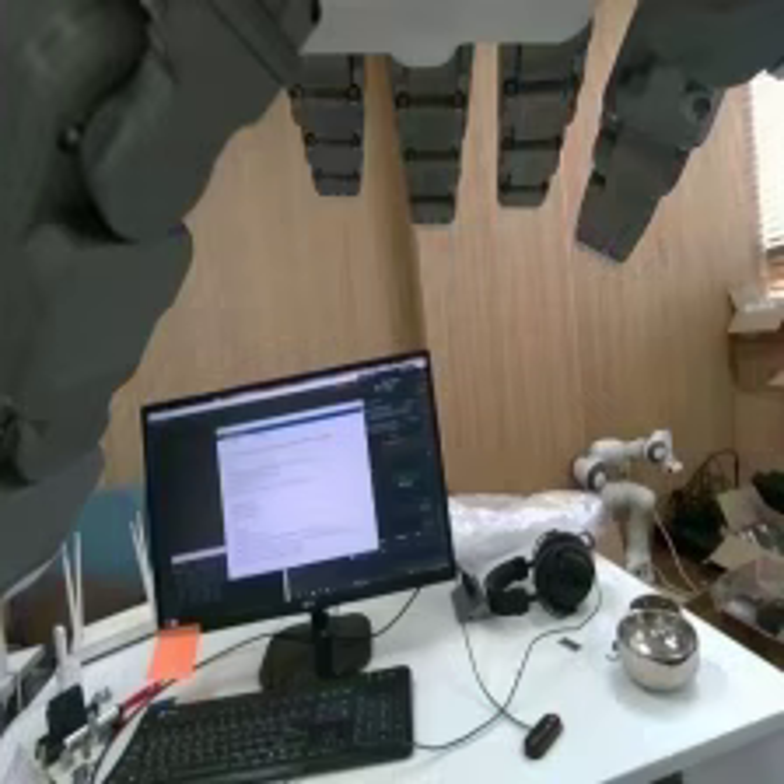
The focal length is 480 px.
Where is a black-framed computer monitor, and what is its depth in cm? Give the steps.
Pixel: (313, 495)
Edges: (153, 543), (445, 507)
Apparent span = √((445 - 153)² + (543 - 507)²) = 294 px
Physical span ≈ 53.9 cm
Distance = focal length × physical span / apparent span = 480 × 53.9 / 294 = 88.0 cm
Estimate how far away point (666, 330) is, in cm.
295.8
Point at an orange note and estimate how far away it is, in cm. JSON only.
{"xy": [176, 649], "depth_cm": 83.2}
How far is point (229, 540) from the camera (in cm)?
87.7
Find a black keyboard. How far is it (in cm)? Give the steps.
Pixel: (362, 719)
Edges: (124, 757), (411, 713)
Apparent span = √((411 - 124)² + (757 - 713)²) = 290 px
Physical span ≈ 43.6 cm
Distance = focal length × physical span / apparent span = 480 × 43.6 / 290 = 72.2 cm
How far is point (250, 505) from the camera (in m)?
0.884
